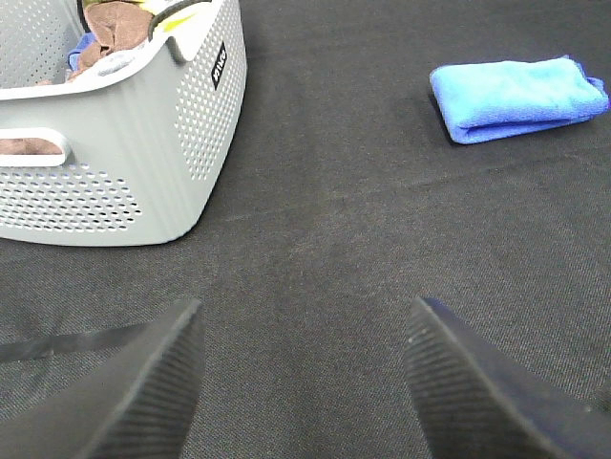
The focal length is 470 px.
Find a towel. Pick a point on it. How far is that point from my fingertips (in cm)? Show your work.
Where the fingertips would meet: pixel (303, 332), depth ≈ 12.1 cm
Towel: pixel (491, 100), depth ≈ 49.8 cm
Ahead = object depth - fingertip depth = 49.8 - 12.1 = 37.7 cm
Right of the fingertips ≈ 19.7 cm
Down from the fingertips ≈ -14.5 cm
Distance = sqrt(ahead^2 + right^2 + down^2) = sqrt(37.7^2 + 19.7^2 + (-14.5)^2) = 44.9 cm
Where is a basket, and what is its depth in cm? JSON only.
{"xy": [143, 136], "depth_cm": 36.1}
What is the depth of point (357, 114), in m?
0.57
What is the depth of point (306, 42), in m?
0.69
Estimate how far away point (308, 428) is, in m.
0.34
